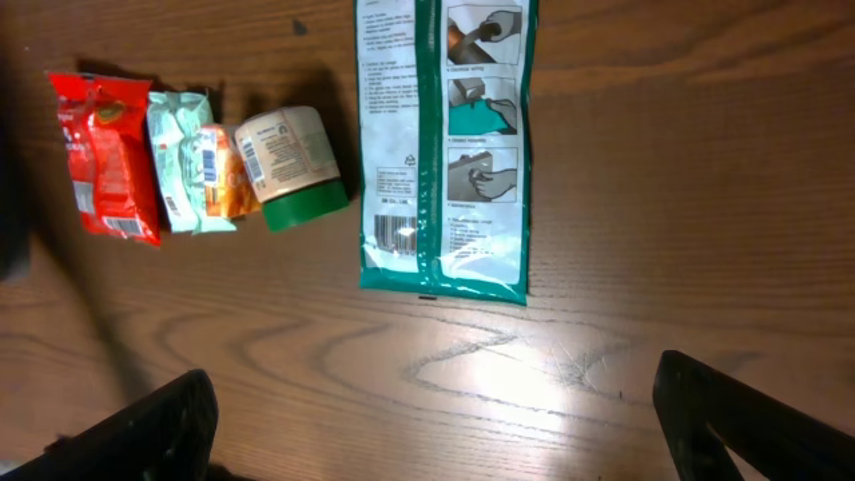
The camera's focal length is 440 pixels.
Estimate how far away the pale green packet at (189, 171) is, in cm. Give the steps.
Real size ≈ 12.7 cm
Endpoints: (173, 93), (202, 232)
Size in the image = sqrt((202 - 173)^2 + (232 - 93)^2) = 142 px
Distance = focal length * real size / size in the image = 440 * 12.7 / 142 = 39.4 cm
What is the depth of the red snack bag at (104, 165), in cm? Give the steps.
Real size ≈ 15.1 cm
Endpoints: (99, 76), (108, 232)
Size in the image = sqrt((108 - 99)^2 + (232 - 76)^2) = 156 px
Distance = focal length * real size / size in the image = 440 * 15.1 / 156 = 42.6 cm
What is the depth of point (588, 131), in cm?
29.8
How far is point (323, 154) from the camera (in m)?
0.32
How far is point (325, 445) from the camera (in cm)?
44.0
